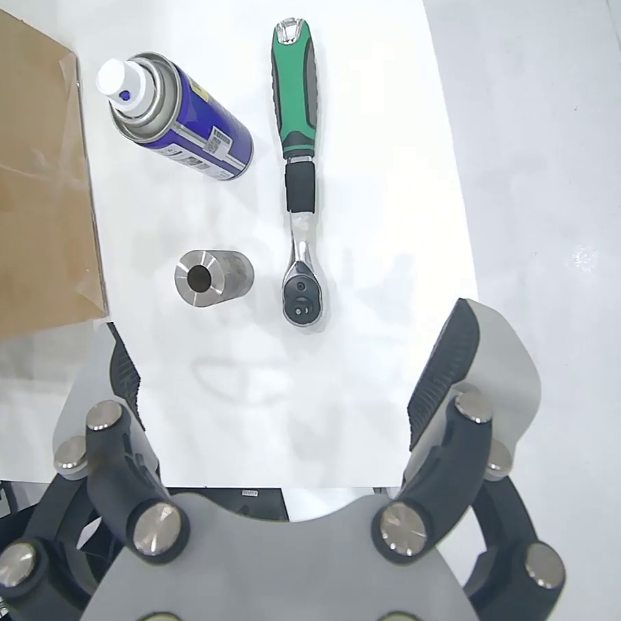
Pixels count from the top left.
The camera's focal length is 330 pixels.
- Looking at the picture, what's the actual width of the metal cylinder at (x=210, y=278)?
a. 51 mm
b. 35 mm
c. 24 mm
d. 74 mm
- b. 35 mm
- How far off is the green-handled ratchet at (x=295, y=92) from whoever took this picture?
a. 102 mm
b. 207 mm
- b. 207 mm
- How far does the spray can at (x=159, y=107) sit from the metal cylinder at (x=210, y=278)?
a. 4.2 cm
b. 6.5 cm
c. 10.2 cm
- c. 10.2 cm
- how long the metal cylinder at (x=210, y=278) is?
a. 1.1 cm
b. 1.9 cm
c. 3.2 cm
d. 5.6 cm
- d. 5.6 cm
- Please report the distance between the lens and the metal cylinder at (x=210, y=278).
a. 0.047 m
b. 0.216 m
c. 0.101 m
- b. 0.216 m
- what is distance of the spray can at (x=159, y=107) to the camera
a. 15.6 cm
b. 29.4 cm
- a. 15.6 cm
